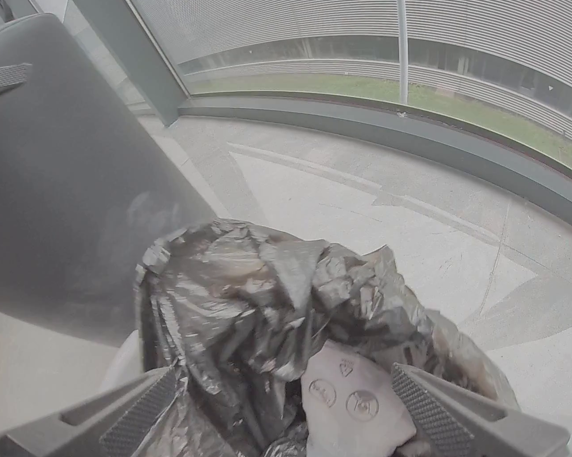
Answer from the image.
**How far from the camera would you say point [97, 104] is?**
0.177 m.

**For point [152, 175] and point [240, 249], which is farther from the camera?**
Point [152, 175].

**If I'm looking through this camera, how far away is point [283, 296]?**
0.087 m.

